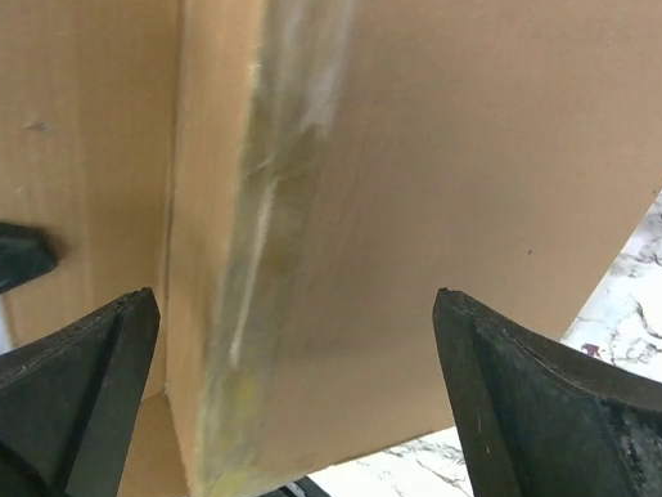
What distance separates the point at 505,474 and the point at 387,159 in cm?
7.6

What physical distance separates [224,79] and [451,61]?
55mm

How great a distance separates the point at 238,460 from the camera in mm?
182

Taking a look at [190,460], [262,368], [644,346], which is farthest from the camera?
[644,346]

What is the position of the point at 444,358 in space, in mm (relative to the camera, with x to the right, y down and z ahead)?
(31, 30, 141)

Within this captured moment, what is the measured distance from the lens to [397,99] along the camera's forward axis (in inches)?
4.79

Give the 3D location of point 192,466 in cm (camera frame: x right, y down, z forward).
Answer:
(-5.0, 7.8, 18.0)

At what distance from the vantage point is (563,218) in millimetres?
186

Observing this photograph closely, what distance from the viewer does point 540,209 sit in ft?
0.576

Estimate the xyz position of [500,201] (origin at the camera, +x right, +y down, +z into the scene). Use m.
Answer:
(0.054, -0.015, 0.163)

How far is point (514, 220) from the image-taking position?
0.173 meters

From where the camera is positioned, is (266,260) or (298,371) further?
(298,371)

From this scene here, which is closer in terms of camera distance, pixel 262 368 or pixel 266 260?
pixel 266 260

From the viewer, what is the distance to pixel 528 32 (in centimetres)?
12.9

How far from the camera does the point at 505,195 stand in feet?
0.534

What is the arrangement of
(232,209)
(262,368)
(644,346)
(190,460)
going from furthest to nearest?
(644,346) > (190,460) > (262,368) > (232,209)

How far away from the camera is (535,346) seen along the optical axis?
0.098 meters

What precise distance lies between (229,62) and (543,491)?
0.326 ft

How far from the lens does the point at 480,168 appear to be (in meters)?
0.150

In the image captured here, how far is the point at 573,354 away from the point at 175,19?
4.96 inches

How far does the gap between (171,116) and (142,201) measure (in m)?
0.031

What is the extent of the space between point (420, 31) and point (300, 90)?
32 mm

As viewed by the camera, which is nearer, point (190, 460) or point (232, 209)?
point (232, 209)
